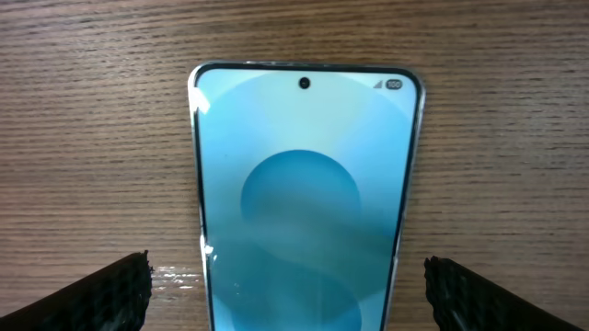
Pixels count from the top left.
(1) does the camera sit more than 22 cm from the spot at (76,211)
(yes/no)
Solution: No
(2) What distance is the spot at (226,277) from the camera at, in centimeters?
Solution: That's 12 cm.
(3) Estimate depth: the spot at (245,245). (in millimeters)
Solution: Maybe 110 mm.
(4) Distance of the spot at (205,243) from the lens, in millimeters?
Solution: Its depth is about 112 mm.
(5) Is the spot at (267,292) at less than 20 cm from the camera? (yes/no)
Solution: Yes
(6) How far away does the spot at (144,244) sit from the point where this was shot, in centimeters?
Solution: Maybe 12 cm.
